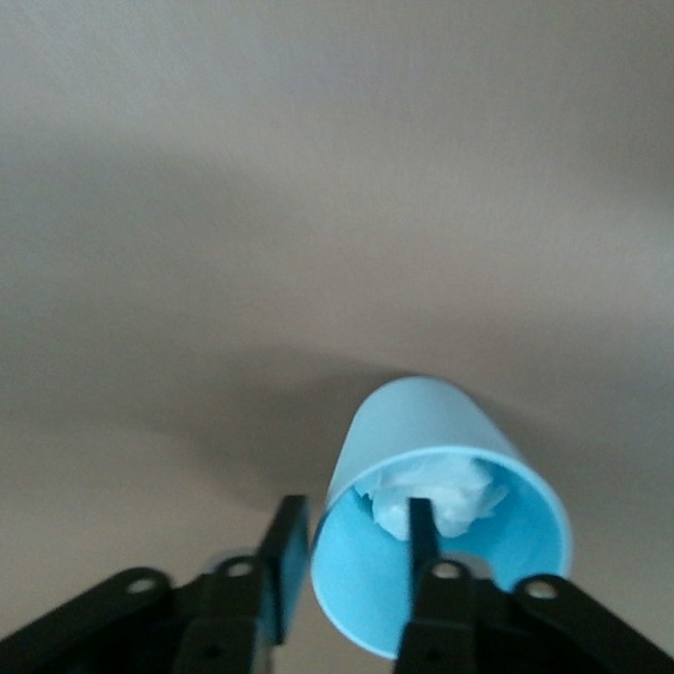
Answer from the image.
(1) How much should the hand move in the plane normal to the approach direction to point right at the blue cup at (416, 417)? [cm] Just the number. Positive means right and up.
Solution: +1.9, +3.6
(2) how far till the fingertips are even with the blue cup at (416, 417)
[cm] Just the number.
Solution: 1.8
